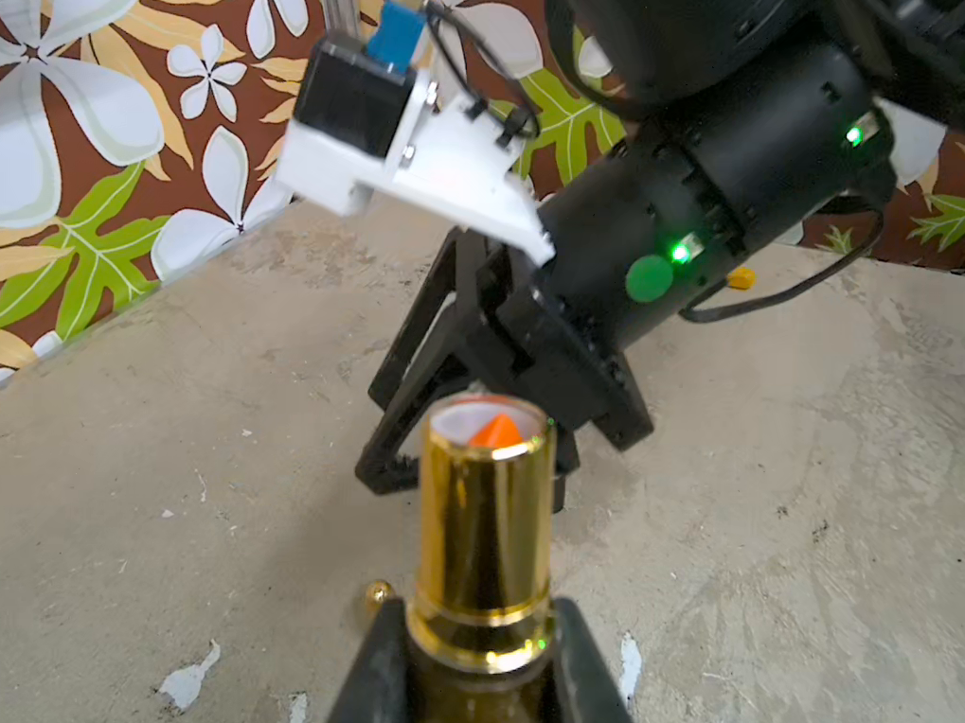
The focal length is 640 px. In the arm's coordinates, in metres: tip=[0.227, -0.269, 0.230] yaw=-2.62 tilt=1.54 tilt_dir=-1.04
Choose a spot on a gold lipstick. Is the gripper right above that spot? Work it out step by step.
Gold lipstick: pixel (482, 505)
Spot straight below the gripper: (484, 636)
Gap right in the picture ≈ 0.002 m
Gap up in the picture ≈ -0.009 m (as if seen from straight overhead; perspective puts the point's pixel above the landing spot)
Picture right, in the arm's axes = (cos(yaw), sin(yaw)) = (cos(-2.62), sin(-2.62)) = (-0.867, -0.498)
Picture up, in the arm's axes = (-sin(yaw), cos(yaw)) = (0.498, -0.867)
Move = gap right * picture right + gap up * picture up = 0.002 * (-0.867, -0.498) + (-0.009) * (0.498, -0.867) = (-0.006, 0.007) m
New position = tip + move = (0.227, -0.269) + (-0.006, 0.007) = (0.221, -0.262) m
Distance to move = sqrt((-0.006)^2 + 0.007^2) = 0.009 m
Lined up (within 0.02 m)? 0.009 < 0.02, so yes
